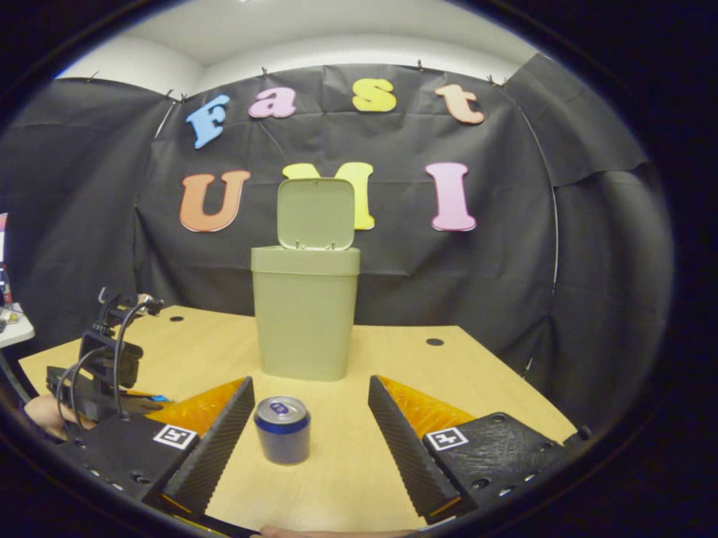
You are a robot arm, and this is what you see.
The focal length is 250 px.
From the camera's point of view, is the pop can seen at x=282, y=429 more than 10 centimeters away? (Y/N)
Y
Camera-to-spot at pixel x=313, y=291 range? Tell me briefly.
About 40.8 centimeters from the camera.
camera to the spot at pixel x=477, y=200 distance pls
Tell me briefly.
That's 77.2 centimeters.
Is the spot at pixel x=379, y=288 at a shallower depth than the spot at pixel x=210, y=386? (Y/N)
N
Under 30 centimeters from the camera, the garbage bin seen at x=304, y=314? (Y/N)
N
